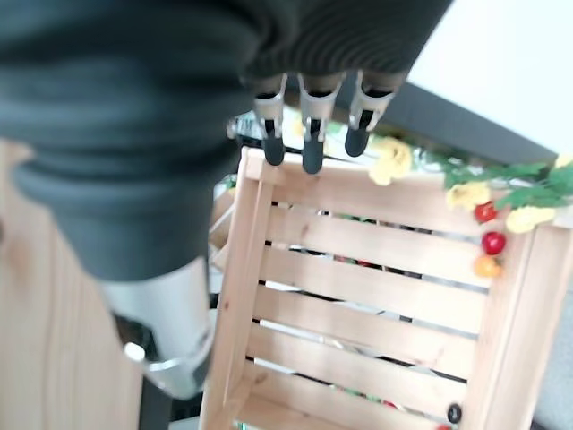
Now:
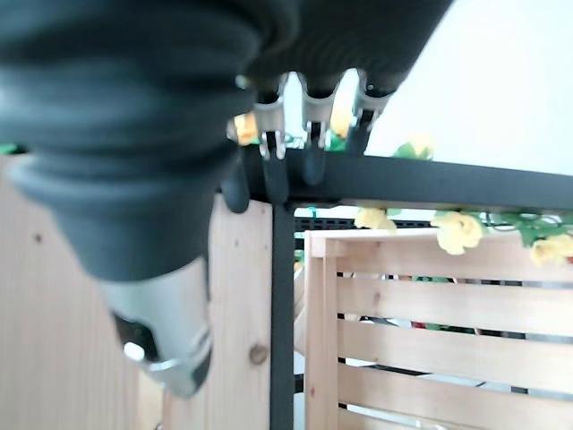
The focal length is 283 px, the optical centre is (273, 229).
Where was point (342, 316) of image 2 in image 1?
[269, 243]
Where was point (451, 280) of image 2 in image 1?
[374, 222]
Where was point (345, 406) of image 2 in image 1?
[258, 321]
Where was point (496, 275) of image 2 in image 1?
[413, 222]
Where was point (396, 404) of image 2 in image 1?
[303, 322]
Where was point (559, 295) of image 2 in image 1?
[459, 245]
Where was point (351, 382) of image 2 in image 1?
[267, 301]
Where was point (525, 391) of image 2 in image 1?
[410, 320]
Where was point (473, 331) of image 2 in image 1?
[380, 268]
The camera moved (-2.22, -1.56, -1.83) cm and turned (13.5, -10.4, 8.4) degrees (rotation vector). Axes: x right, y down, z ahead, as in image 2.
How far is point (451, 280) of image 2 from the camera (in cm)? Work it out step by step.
Same point in image 1: (374, 222)
Lens distortion: small
Without the rotation = (374, 222) rotated by (-13.5, 10.4, -8.4) degrees = (442, 271)
Disparity in x = 442 - 451 = -9 px, too small to triangulate
Depth by eye: about 40.0 cm
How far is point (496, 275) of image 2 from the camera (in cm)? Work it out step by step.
Same point in image 1: (413, 222)
Lens distortion: small
Without the rotation = (413, 222) rotated by (-13.5, 10.4, -8.4) degrees = (489, 265)
Disparity in y = 265 - 275 = -10 px
Pixels from centre = 265 - 229 = 36 px
Depth = (focal length * move down - pixels from centre * move ahead) / disparity = (283 * (-1.56) - 36 * (-1.83)) / (-10) = (-441.48 - (-65.88)) / (-10) = -375.6 / (-10) = 37.6 cm
